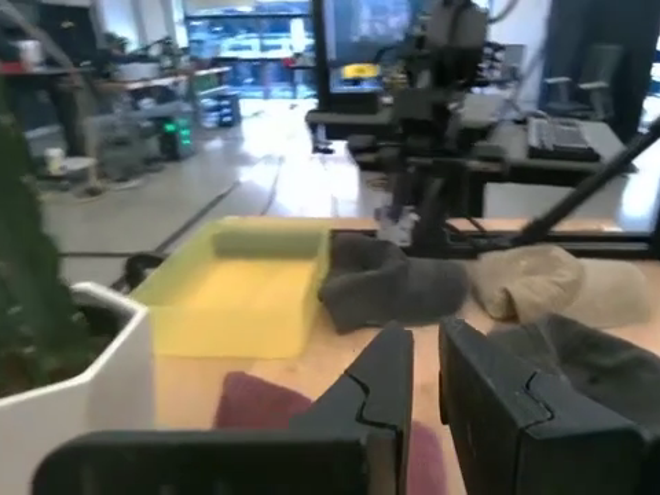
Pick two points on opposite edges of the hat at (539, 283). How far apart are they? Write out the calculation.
Actual size ~ 21.4 cm
Opposite edges: (473, 280), (646, 290)
Size in pixels = sqrt((646 - 473)**2 + (290 - 280)**2) = 173 px
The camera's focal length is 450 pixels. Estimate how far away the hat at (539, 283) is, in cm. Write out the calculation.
Distance from the camera = focal length * actual size / size in pixels = 450 * 21.4 / 173 = 55.7 cm
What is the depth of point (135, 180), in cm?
404.6
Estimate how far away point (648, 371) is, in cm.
38.2
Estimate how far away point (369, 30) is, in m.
1.17
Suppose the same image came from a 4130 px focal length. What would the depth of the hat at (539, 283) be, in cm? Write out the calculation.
Distance from the camera = focal length * actual size / size in pixels = 4130 * 21.4 / 173 = 510.9 cm
